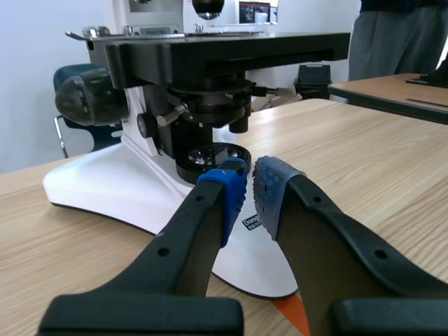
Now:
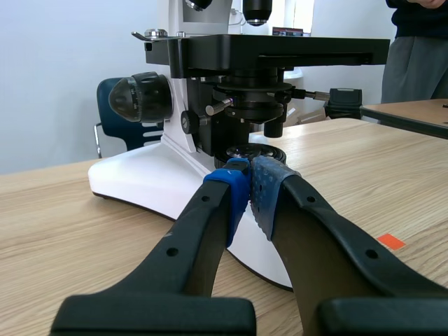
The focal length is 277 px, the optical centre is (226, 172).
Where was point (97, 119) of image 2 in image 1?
[56, 112]
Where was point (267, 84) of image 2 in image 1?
[225, 84]
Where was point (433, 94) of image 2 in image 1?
[397, 69]
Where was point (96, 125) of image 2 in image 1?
[57, 118]
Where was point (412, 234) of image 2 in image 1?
[379, 222]
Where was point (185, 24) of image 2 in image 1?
[134, 14]
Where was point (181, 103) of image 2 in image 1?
[137, 103]
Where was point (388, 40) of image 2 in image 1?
[348, 34]
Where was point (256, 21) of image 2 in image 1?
[208, 14]
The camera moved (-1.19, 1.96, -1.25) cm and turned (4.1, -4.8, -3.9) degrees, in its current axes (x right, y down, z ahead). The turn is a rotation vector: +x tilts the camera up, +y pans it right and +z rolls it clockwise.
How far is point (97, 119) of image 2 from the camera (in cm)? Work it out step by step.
Match in image 1: (56, 112)
Lens distortion: small
Corrected for the turn = (56, 112) rotated by (-4.1, 4.8, 3.9) degrees = (92, 125)
Shift in y = 125 - 119 = 6 px, too small to triangulate
Depth by eye ≈ 109.8 cm
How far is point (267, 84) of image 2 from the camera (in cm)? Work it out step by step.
Match in image 1: (225, 84)
Lens distortion: small
Corrected for the turn = (225, 84) rotated by (-4.1, 4.8, 3.9) degrees = (253, 106)
Shift in y = 106 - 84 = 22 px
Pixels from centre = 106 - 172 = -66 px
Depth = (focal length × move down - pixels from centre × move ahead) / shift = (277 × 1.96 - (-66) × (-1.25)) / 22 = (542.92 - 82.5) / 22 = 460.42 / 22 = 20.9 cm
